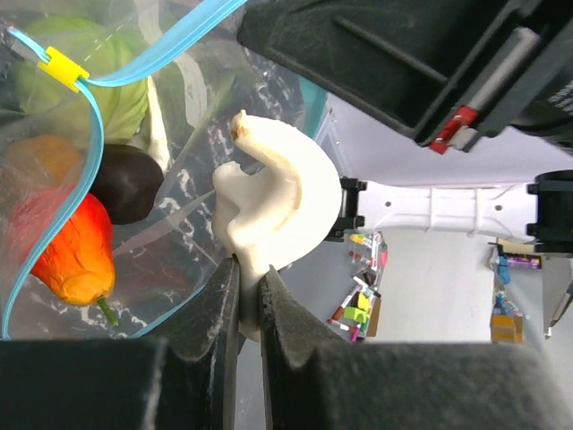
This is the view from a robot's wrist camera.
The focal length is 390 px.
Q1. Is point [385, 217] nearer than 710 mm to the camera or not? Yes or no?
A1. yes

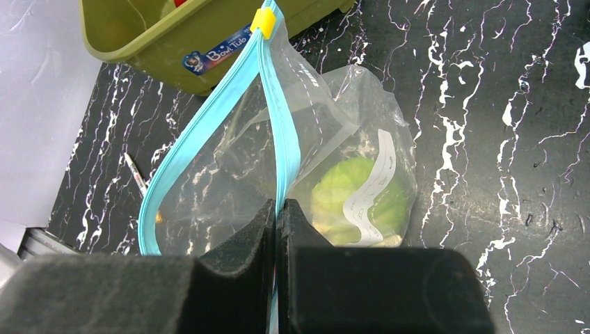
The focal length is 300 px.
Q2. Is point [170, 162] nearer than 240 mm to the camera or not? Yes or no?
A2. yes

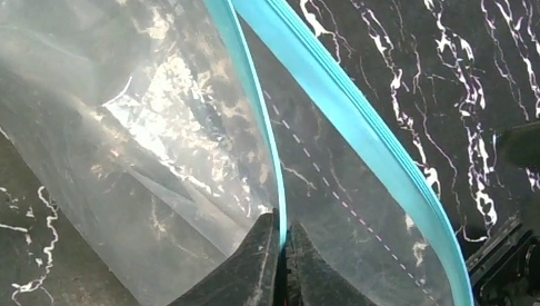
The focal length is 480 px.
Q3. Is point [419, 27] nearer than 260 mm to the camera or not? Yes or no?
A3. no

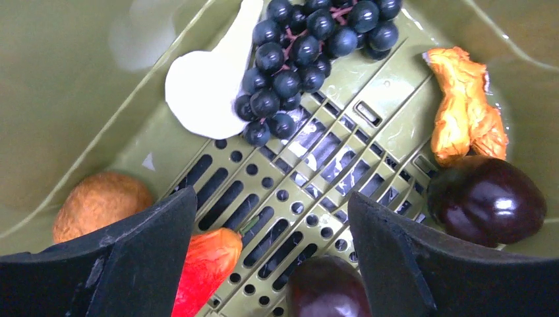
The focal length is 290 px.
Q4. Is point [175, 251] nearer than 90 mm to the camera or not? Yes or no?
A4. no

